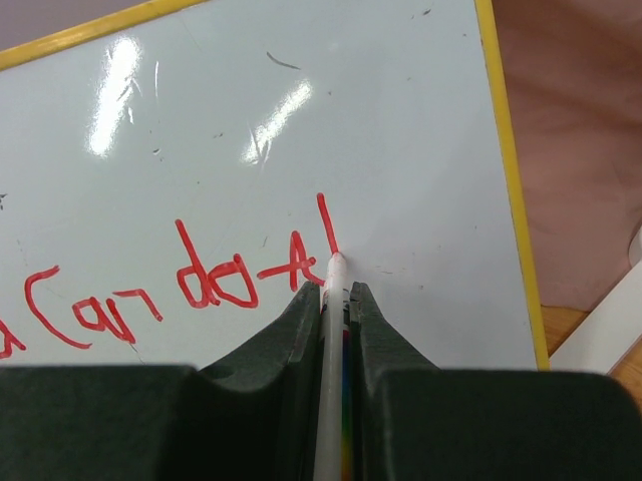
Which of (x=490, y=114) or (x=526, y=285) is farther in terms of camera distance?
(x=526, y=285)

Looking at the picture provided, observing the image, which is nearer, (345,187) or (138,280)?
(345,187)

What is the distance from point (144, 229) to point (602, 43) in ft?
0.866

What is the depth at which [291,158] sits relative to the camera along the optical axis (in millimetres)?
178

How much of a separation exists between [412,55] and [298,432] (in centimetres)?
13.7

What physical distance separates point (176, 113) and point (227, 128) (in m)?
0.021

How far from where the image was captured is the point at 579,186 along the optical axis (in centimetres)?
31.8

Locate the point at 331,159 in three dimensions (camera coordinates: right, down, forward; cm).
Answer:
(0.5, -3.3, 17.7)

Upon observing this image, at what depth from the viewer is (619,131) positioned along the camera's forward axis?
1.018ft

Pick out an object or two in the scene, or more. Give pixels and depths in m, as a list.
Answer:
- marker (335, 291): 0.146 m

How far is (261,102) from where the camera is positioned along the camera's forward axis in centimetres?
17.1

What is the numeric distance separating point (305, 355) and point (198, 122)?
0.391 ft

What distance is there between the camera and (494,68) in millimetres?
159

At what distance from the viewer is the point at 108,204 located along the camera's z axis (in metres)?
0.190

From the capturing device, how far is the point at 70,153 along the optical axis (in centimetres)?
18.3

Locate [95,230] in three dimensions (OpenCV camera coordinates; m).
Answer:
(-0.097, -0.004, 0.195)

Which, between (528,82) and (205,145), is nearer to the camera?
(205,145)

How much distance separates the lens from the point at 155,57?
0.168 m
